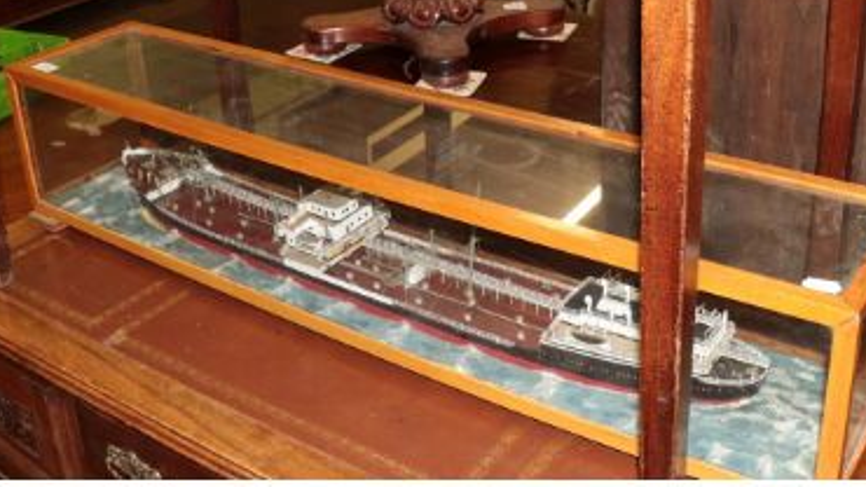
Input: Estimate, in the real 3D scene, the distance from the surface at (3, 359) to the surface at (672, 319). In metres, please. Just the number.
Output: 0.99
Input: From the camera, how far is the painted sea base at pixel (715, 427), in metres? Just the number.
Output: 1.78
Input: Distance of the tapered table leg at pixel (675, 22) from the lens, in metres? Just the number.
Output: 1.47
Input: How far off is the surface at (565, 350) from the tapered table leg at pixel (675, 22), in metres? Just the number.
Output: 0.54
